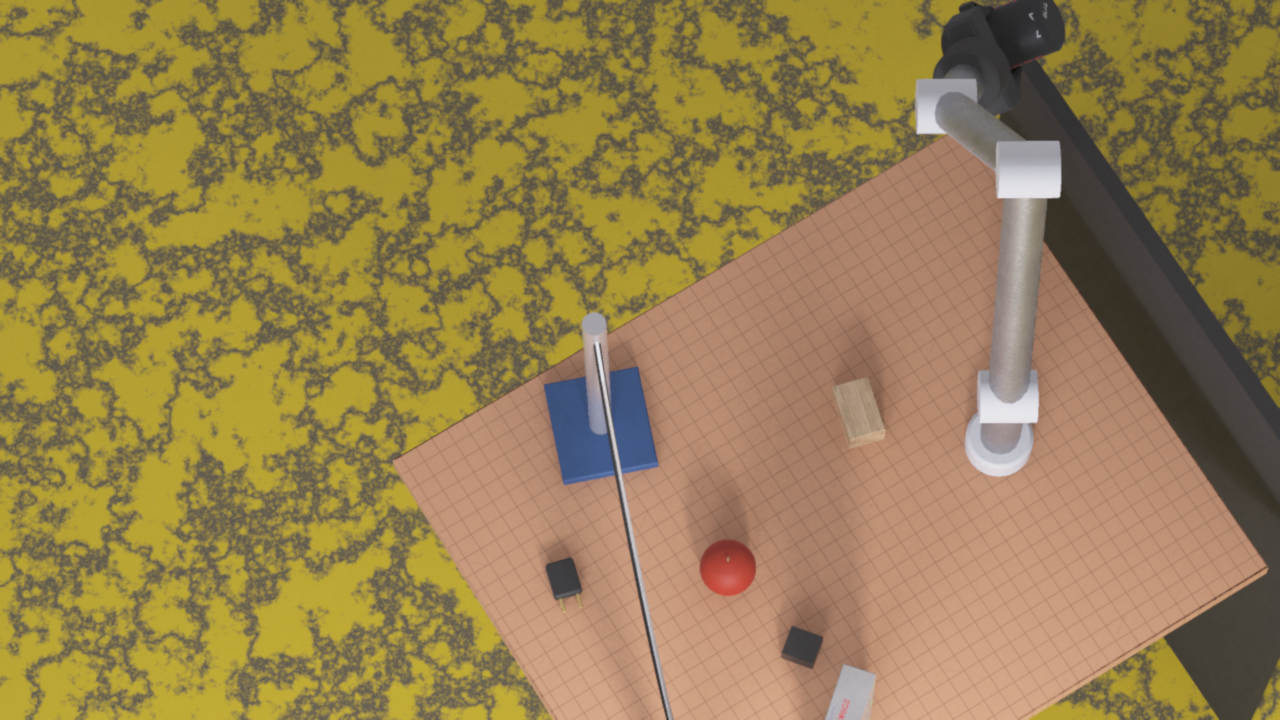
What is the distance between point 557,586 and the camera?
5.185 meters

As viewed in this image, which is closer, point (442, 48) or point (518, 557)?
point (518, 557)

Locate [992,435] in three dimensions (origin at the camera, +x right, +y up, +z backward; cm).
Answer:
(38.1, -8.2, -515.1)

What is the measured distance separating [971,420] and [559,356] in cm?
110.9

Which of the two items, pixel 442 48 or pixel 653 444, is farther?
pixel 442 48

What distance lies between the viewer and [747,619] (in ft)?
17.013

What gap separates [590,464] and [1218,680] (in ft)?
3.605

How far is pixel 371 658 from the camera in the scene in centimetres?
609.8

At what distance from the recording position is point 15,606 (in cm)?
612.6

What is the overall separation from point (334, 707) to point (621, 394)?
0.992m

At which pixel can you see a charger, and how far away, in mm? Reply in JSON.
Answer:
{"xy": [564, 581], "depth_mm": 5187}

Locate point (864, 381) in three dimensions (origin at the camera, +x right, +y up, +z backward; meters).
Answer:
(0.247, -0.024, -5.232)

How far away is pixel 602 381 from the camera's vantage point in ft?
16.275

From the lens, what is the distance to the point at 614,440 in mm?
4978

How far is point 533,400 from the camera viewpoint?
526.7 centimetres

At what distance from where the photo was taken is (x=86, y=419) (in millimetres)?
6204

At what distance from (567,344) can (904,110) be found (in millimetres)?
552

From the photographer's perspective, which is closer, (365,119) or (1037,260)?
(1037,260)
